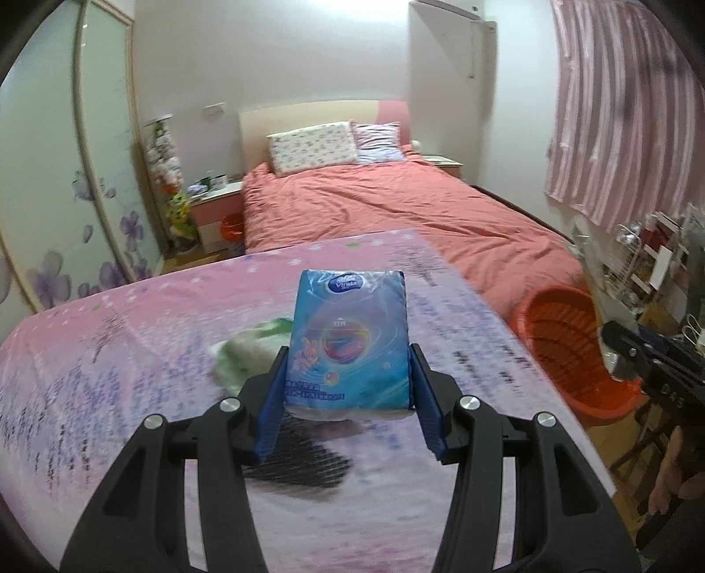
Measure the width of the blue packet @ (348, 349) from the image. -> 4.8 cm or so.
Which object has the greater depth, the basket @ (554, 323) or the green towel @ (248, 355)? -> The basket is further away.
